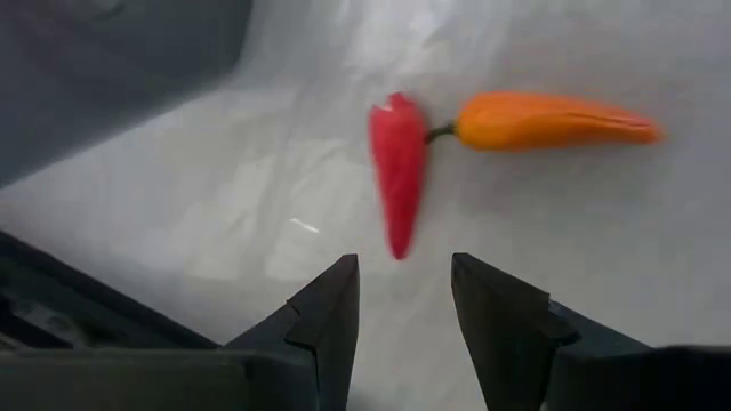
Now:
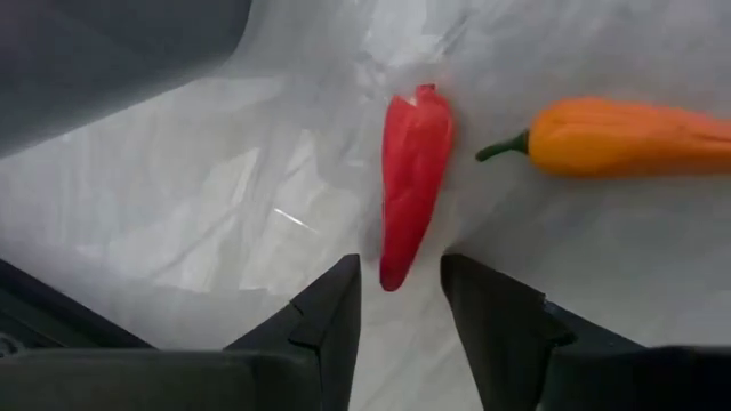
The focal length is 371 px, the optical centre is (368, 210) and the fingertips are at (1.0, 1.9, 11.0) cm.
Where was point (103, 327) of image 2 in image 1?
[137, 311]
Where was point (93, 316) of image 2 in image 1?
[128, 301]
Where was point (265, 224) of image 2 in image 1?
[282, 219]
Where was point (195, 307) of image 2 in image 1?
[222, 293]
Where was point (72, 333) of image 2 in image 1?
[116, 316]
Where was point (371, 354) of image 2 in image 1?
[377, 329]
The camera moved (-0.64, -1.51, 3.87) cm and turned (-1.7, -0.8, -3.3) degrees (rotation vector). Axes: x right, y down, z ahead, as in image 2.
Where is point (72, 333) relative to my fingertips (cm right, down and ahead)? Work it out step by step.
In image 1: (116, 316)
Lens distortion: small
Corrected for the turn = (116, 316) rotated by (1.7, 0.8, 3.3) degrees = (120, 289)
Disparity in x = 120 - 72 = 48 px
Pixels from centre = 120 - 368 = -248 px
Depth = (focal length * move right - pixels from centre * move ahead) / disparity = (371 * (-0.64) - (-248) * 3.87) / 48 = (-237.44 - (-959.76)) / 48 = 722.32 / 48 = 15.0 cm
Right of the camera: about -12.1 cm
Down from the camera: about 5.1 cm
Offset = (right, down, depth) - fingertips = (-12.1, 5.1, 15.0) - (1.0, 1.9, 11.0) = (-13.1, 3.2, 4.0) cm
Between the fingers? no
